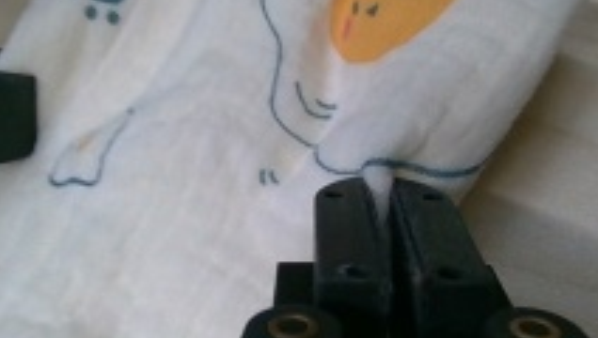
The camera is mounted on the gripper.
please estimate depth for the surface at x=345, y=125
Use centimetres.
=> 10.3 cm.
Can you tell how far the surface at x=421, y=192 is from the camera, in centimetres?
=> The depth is 8.8 cm.
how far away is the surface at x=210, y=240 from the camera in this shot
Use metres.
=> Close to 0.111 m.
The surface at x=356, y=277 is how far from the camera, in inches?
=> It's roughly 2.8 in from the lens.
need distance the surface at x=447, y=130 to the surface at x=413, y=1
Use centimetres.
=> I'd say 2.5 cm.
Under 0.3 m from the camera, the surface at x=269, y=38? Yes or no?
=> Yes.
